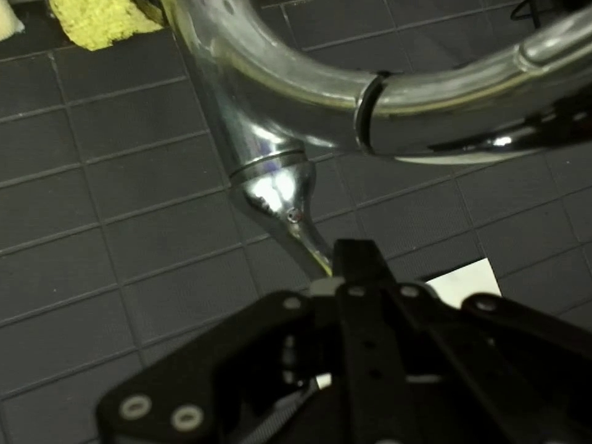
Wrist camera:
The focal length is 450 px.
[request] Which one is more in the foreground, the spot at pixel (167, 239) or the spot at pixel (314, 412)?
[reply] the spot at pixel (314, 412)
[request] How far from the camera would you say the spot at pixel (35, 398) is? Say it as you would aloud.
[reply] thirty centimetres
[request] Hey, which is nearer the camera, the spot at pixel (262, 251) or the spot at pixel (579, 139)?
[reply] the spot at pixel (579, 139)
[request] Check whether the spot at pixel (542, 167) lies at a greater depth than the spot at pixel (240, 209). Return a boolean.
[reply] true
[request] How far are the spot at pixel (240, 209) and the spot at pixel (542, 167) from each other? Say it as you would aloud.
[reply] thirty-three centimetres
